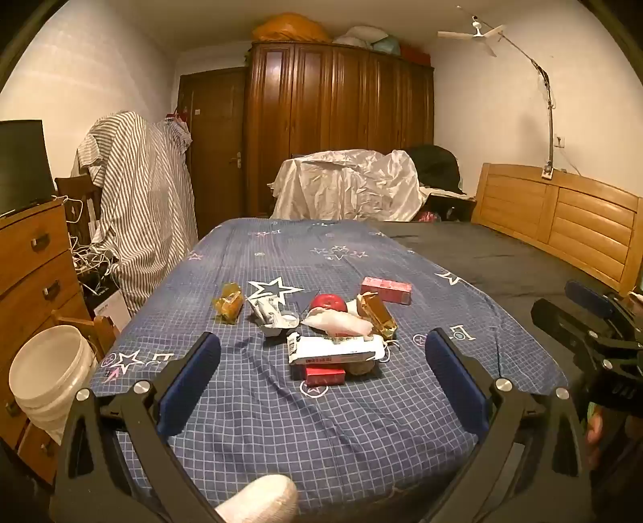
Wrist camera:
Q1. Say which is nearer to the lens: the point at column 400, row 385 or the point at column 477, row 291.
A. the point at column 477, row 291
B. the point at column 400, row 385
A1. B

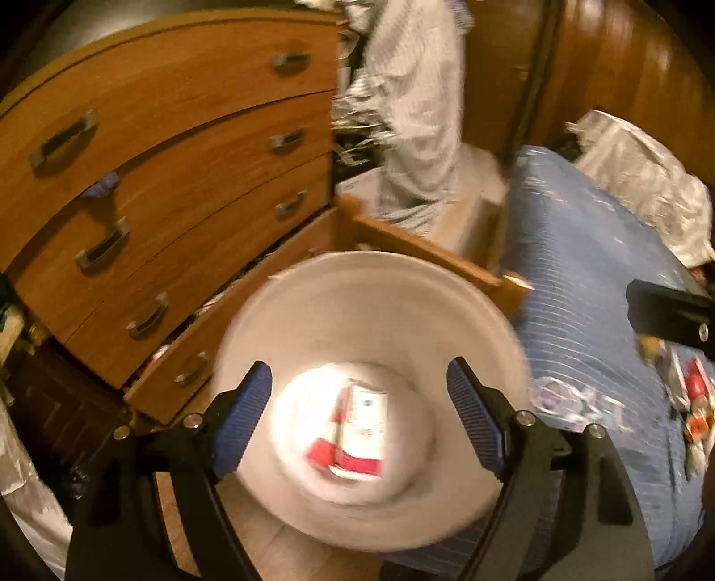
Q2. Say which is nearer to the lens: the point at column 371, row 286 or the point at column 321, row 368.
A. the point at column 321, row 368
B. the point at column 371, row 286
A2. B

